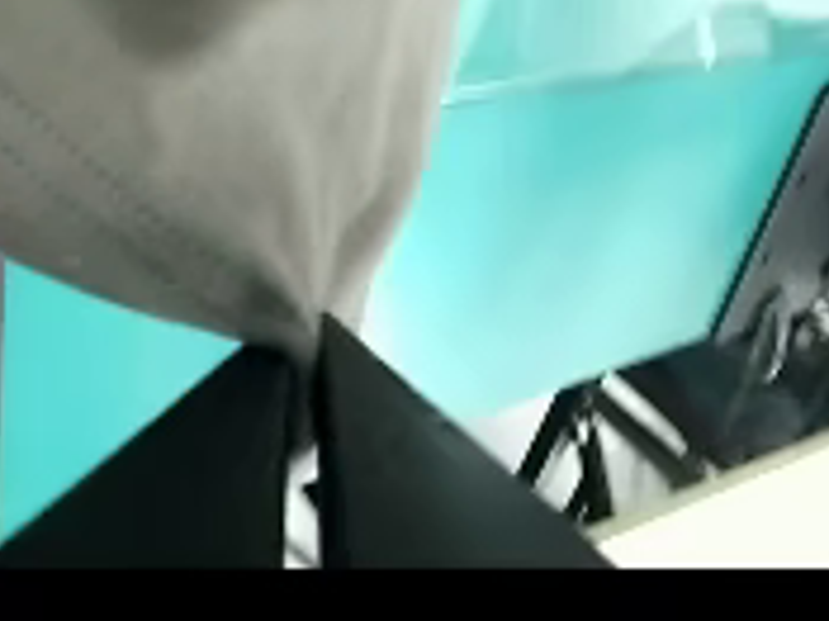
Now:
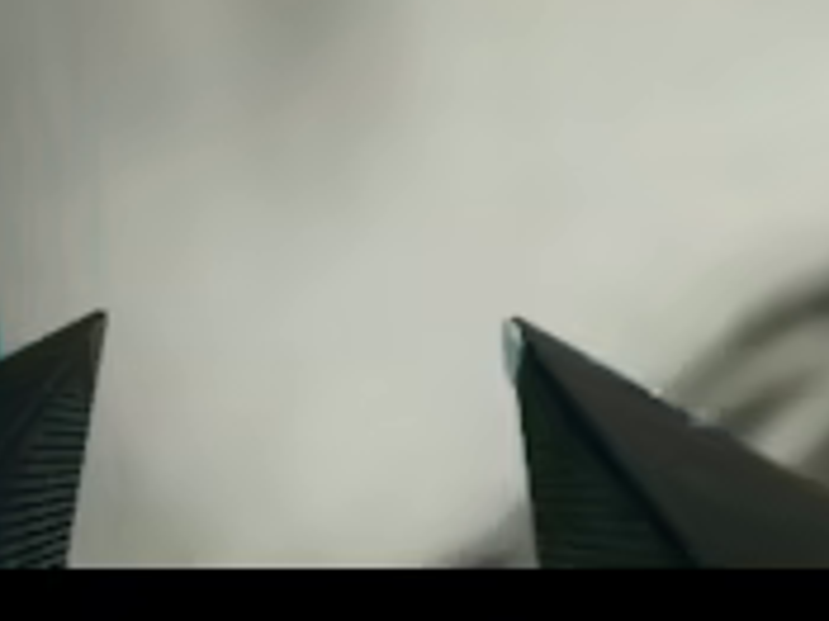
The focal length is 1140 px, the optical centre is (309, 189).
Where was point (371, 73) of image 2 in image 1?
out of view
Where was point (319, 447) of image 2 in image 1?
out of view
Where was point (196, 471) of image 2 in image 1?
out of view
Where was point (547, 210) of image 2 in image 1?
out of view
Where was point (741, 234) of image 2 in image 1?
out of view
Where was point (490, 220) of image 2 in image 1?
out of view
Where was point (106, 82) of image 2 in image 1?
out of view
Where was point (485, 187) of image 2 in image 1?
out of view
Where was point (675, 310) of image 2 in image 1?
out of view
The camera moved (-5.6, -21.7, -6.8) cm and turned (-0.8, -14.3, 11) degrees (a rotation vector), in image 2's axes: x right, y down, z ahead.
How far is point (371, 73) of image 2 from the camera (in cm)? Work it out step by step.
Match in image 1: out of view, so can't triangulate
Depth ≈ 23.9 cm
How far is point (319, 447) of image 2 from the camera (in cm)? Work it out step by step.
Match in image 1: out of view, so can't triangulate
Depth ≈ 27.3 cm
